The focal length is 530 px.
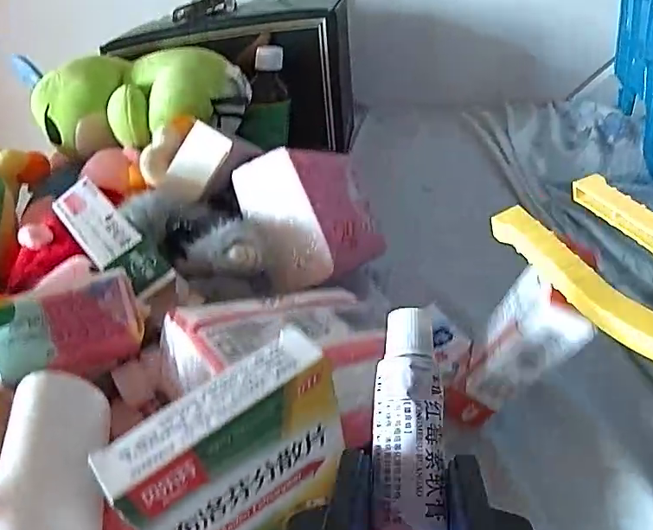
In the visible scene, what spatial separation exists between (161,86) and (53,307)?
253 mm

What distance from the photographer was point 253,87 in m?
0.505

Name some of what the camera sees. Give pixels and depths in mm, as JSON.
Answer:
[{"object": "grey-covered worktop", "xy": [579, 459], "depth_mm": 266}, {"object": "green plush toy", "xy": [137, 92], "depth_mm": 428}, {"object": "pink-and-white ointment tube", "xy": [410, 468], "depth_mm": 115}]

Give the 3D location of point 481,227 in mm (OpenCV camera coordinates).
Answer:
(140, -36, 470)

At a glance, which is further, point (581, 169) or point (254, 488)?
point (581, 169)

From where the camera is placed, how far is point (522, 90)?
2.393 ft

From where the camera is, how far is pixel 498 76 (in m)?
0.718

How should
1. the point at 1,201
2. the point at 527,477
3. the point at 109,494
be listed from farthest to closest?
the point at 1,201, the point at 527,477, the point at 109,494

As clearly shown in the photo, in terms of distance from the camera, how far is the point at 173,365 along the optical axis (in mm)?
248

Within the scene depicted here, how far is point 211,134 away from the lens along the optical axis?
0.364 m

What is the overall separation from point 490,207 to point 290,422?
15.15 inches

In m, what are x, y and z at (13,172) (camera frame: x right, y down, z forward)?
(-0.296, -0.094, 0.434)

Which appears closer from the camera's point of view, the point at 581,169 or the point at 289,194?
the point at 289,194

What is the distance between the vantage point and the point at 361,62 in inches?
27.88

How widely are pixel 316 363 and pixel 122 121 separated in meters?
0.342

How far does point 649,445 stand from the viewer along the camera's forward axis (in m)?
0.262

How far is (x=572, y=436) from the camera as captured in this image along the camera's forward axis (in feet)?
0.918

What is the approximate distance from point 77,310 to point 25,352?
0.033 meters
